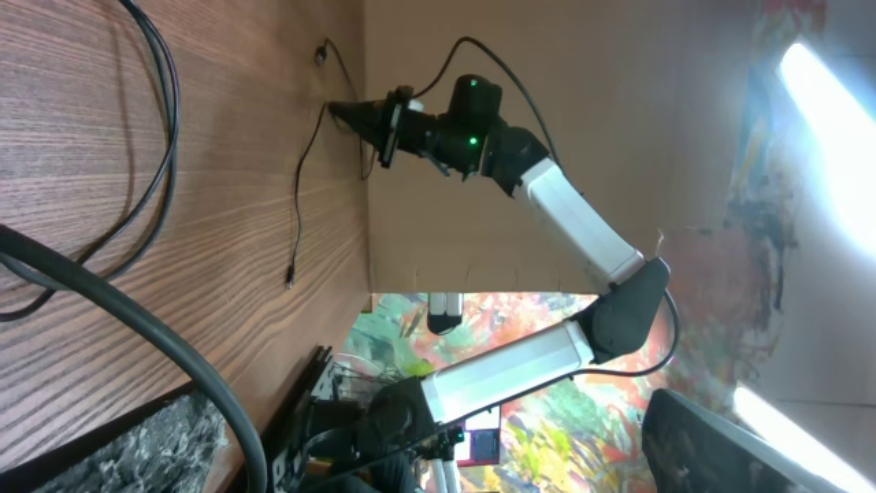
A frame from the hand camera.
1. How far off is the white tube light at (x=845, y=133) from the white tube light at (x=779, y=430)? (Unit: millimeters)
approx 1275 mm
